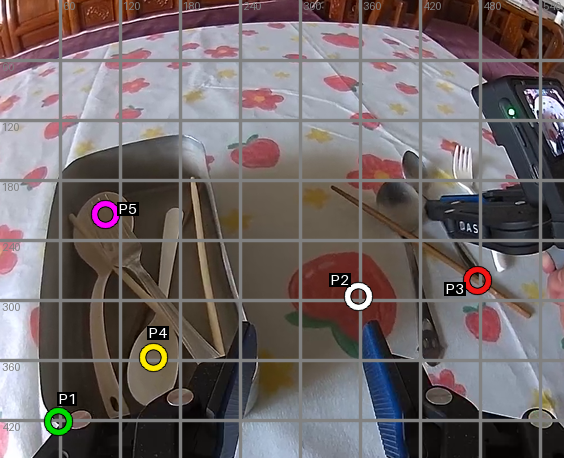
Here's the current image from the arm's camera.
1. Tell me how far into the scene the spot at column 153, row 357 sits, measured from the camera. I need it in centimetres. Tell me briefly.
Close to 19.2 centimetres.
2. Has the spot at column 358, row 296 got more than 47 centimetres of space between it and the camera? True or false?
false
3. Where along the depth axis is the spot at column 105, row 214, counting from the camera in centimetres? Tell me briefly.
Depth: 24.4 centimetres.
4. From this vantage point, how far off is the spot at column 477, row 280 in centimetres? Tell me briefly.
25.4 centimetres, roughly.
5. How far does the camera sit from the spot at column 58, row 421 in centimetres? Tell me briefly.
About 13.1 centimetres from the camera.
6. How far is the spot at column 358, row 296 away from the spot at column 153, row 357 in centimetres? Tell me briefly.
Somewhere around 14.8 centimetres.
